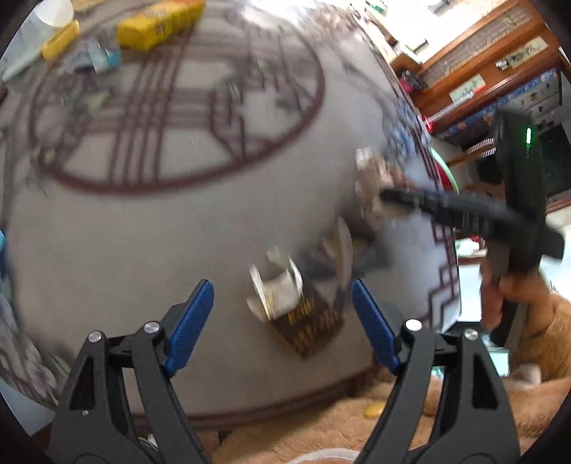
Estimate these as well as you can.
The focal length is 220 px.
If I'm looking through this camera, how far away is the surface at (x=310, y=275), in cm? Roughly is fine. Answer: 19 centimeters.
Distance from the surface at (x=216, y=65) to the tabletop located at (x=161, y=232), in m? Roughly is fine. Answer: 0.20 meters.
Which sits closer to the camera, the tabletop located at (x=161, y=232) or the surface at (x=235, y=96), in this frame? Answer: The tabletop located at (x=161, y=232).
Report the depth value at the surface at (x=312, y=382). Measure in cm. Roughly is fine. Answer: 17 centimeters.
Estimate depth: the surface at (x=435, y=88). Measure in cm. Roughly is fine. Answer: 162 centimeters.
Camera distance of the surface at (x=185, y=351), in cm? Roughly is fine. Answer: 7 centimeters.
